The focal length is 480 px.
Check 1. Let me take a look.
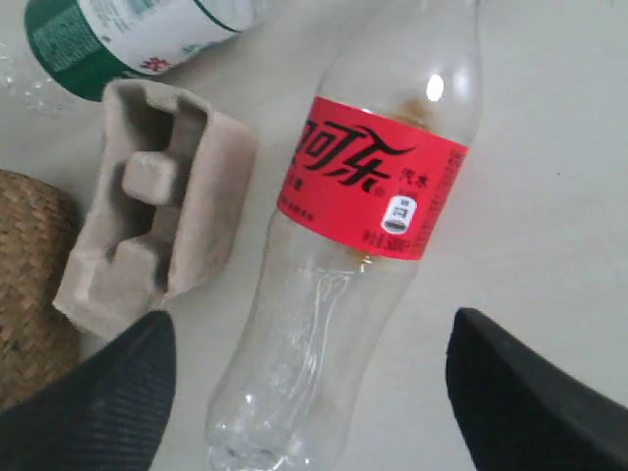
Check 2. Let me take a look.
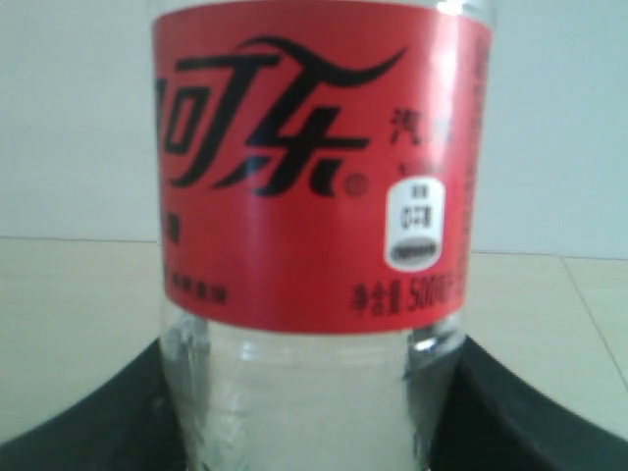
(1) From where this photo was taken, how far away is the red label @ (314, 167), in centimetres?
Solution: ~6.7 cm
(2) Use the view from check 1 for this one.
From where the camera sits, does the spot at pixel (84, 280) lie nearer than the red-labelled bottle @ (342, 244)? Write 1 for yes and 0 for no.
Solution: 0
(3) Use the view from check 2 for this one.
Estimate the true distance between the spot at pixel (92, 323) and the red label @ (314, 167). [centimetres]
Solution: ~53.0 cm
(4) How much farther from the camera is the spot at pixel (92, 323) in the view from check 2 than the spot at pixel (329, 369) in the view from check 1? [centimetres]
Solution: 28.8 cm
